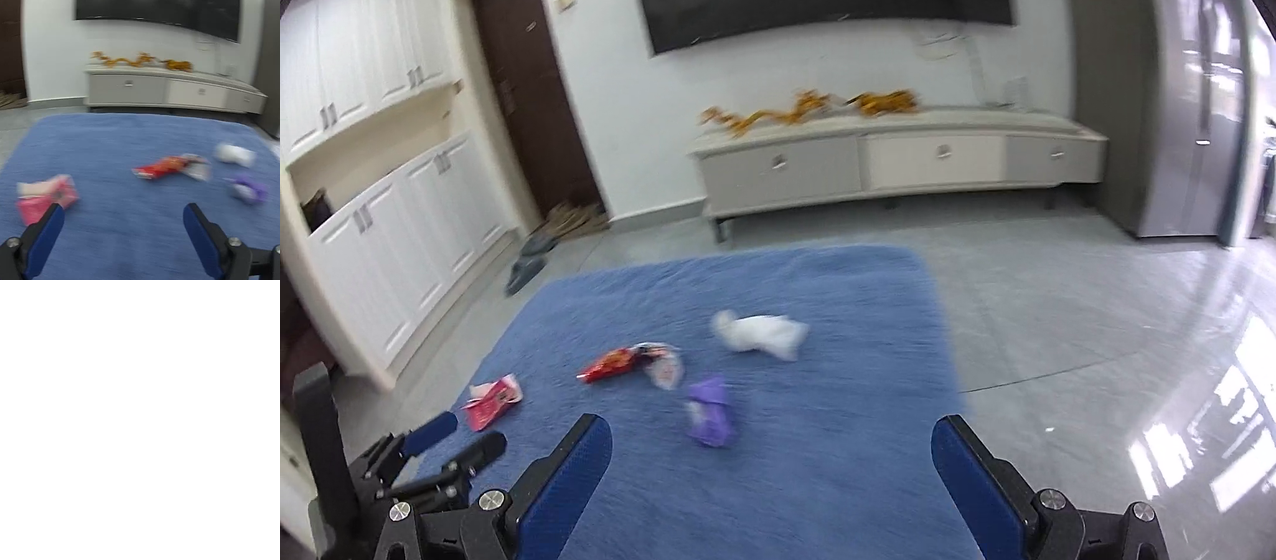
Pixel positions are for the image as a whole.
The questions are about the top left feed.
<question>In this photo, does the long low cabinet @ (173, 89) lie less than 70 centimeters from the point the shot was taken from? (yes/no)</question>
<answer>No</answer>
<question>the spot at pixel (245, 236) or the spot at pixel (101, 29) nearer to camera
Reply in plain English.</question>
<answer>The spot at pixel (245, 236) is closer.</answer>
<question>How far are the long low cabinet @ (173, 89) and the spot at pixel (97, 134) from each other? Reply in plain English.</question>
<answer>120.1 centimeters or so.</answer>
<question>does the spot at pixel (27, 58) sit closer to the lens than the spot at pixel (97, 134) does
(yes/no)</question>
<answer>No</answer>
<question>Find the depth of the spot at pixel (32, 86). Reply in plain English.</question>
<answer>Depth: 143.2 centimeters.</answer>
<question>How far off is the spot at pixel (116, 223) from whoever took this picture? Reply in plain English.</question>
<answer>Depth: 19.8 centimeters.</answer>
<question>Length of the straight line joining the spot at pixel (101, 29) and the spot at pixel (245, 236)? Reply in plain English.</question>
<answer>About 159.8 centimeters apart.</answer>
